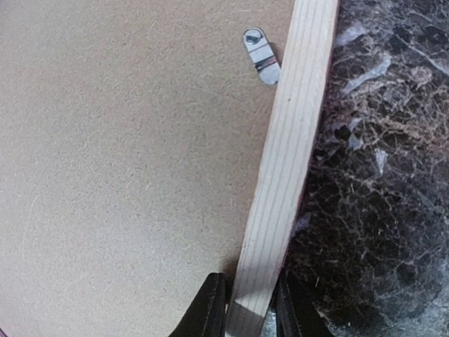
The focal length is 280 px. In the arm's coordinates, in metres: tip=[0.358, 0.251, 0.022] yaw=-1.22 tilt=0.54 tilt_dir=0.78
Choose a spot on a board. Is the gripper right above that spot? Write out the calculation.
Board: pixel (298, 101)
Spot straight below the gripper: (251, 284)
Gap right in the image ≈ 0.017 m
Gap up in the image ≈ 0.065 m
Image right, in the arm's axes = (cos(yaw), sin(yaw)) = (cos(-1.22), sin(-1.22)) = (0.344, -0.939)
Image up, in the arm's axes = (-sin(yaw), cos(yaw)) = (0.939, 0.344)
Move = gap right × image right + gap up × image up = 0.017 × (0.344, -0.939) + 0.065 × (0.939, 0.344) = (0.067, 0.006) m
Target = tip + move = (0.358, 0.251) + (0.067, 0.006) = (0.425, 0.257) m
Length of the move = √(0.067² + 0.006²) = 0.067 m
Lined up (within 0.02 m)? 0.067 ≥ 0.02, so no
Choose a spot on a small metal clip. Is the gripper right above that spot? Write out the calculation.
Small metal clip: pixel (262, 55)
Spot straight below the gripper: (251, 284)
Gap right in the image ≈ 0.003 m
Gap up in the image ≈ 0.085 m
Image right, in the arm's axes = (cos(yaw), sin(yaw)) = (cos(-1.22), sin(-1.22)) = (0.344, -0.939)
Image up, in the arm's axes = (-sin(yaw), cos(yaw)) = (0.939, 0.344)
Move = gap right × image right + gap up × image up = 0.003 × (0.344, -0.939) + 0.085 × (0.939, 0.344) = (0.081, 0.026) m
Target = tip + move = (0.358, 0.251) + (0.081, 0.026) = (0.439, 0.277) m
Length of the move = √(0.081² + 0.026²) = 0.085 m
Lined up (within 0.02 m)? 0.085 ≥ 0.02, so no
